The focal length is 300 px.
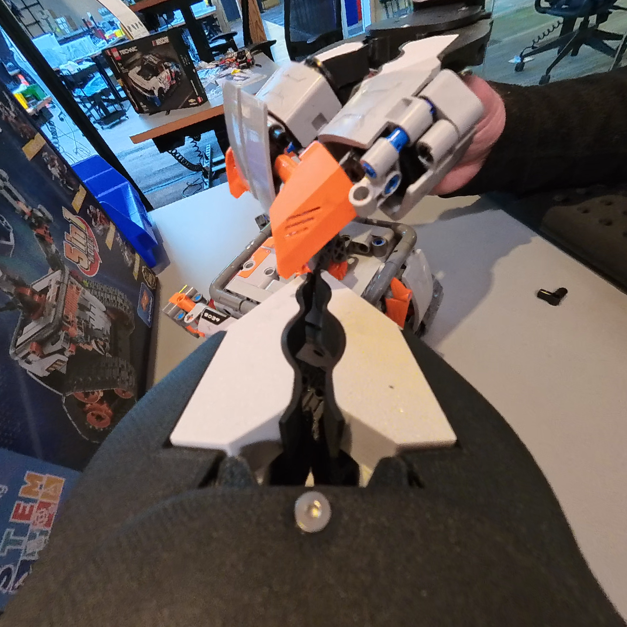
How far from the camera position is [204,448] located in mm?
64

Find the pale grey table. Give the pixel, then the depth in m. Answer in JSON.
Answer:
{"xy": [536, 391], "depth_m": 0.203}

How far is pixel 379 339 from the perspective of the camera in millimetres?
91

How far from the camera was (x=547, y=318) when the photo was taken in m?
0.232

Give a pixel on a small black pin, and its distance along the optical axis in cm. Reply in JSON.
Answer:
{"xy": [551, 296], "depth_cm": 23.5}

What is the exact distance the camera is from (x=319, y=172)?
0.097 meters

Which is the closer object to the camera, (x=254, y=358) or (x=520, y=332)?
(x=254, y=358)

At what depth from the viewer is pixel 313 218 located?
0.101 metres

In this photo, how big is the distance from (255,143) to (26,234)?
7.69 inches

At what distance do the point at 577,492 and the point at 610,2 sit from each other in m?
3.351

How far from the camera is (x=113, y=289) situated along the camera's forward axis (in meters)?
0.280

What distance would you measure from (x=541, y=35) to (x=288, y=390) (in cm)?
390.0

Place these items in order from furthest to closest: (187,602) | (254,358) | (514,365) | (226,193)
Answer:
(226,193) > (514,365) > (254,358) > (187,602)

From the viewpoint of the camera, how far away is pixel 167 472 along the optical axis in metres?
0.060

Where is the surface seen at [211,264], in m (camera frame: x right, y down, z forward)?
(-0.131, -0.065, 0.381)

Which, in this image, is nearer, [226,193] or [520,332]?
[520,332]

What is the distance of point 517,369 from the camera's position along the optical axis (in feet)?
0.703

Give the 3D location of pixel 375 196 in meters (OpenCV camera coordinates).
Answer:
(0.019, -0.037, 0.090)

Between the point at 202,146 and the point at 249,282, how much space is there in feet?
10.337
